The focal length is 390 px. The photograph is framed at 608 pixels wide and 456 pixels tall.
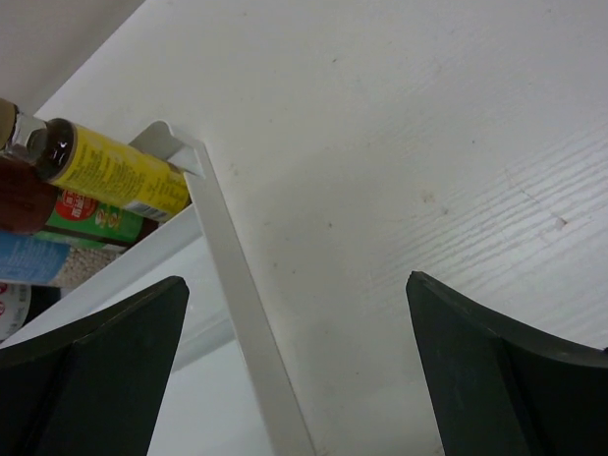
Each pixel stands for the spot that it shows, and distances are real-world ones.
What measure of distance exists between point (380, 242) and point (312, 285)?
4.9 centimetres

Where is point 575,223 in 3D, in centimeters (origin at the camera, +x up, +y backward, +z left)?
(0.2, -18.1, -13.0)

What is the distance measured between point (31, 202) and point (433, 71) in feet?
0.830

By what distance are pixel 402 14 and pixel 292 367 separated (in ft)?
0.773

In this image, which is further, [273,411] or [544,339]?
[273,411]

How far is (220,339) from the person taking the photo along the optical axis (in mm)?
256

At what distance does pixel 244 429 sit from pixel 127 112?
0.981 feet

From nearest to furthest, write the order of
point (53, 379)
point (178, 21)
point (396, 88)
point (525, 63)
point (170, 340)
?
point (53, 379) < point (170, 340) < point (525, 63) < point (396, 88) < point (178, 21)

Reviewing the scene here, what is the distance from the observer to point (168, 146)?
310 millimetres

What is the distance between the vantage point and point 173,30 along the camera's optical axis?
36.4 centimetres

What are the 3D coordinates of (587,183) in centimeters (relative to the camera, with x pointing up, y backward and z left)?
(2.1, -18.2, -13.7)

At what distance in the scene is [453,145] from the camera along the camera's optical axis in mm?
217

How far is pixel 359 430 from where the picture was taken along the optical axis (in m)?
0.206

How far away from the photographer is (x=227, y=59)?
0.320 metres

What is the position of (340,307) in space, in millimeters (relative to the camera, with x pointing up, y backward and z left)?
(-46, -226, -21)

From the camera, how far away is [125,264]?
29.5 centimetres

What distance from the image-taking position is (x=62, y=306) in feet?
1.025

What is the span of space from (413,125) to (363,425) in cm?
17.3

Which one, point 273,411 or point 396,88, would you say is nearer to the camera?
point 273,411

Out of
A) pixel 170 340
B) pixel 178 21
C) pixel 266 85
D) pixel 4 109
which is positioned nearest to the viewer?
pixel 170 340

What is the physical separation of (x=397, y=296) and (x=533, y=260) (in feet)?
0.229

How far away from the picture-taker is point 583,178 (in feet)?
0.602
